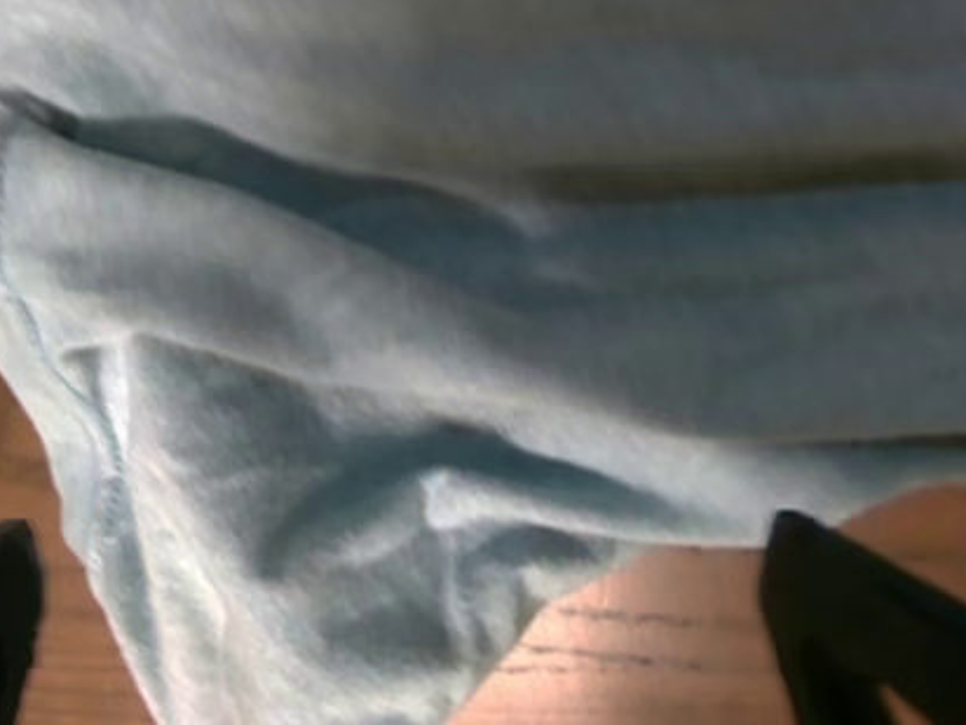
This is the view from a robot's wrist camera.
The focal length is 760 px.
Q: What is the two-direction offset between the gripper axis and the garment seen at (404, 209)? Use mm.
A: 2 mm right, then 29 mm up.
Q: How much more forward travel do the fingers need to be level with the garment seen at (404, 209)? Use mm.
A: About 60 mm.
